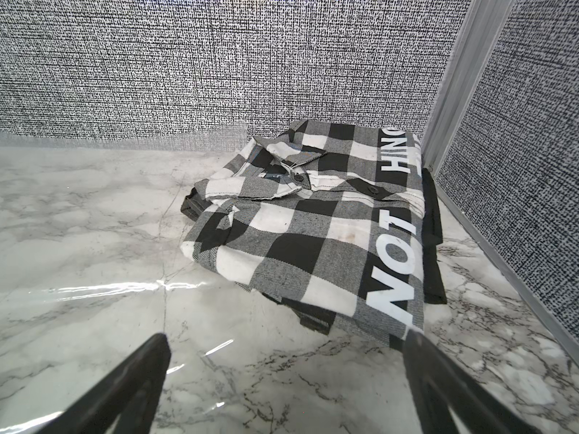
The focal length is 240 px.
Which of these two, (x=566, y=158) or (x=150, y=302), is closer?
(x=150, y=302)

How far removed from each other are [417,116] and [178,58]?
17.39 inches

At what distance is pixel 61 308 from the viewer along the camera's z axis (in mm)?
215

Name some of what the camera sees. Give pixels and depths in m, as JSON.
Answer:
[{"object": "vacuum bag", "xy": [62, 286], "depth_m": 0.231}, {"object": "folded shirt", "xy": [317, 225], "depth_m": 0.228}]

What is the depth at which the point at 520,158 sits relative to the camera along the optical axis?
325 mm

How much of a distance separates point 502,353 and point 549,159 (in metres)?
0.235

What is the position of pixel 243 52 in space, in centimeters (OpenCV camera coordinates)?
(-7.8, -25.9, 40.2)

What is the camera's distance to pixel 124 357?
0.188 meters

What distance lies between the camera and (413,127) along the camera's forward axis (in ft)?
1.561

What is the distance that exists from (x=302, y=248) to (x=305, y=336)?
0.230 feet

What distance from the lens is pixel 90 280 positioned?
0.237m

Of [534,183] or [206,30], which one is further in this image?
[206,30]

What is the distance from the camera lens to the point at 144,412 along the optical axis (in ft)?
0.271

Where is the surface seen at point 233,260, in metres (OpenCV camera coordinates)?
(-0.041, 0.029, 0.178)

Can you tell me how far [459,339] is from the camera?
0.690 ft

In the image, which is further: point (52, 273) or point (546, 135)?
point (546, 135)

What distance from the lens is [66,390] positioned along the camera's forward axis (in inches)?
6.72

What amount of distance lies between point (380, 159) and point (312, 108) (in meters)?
0.196
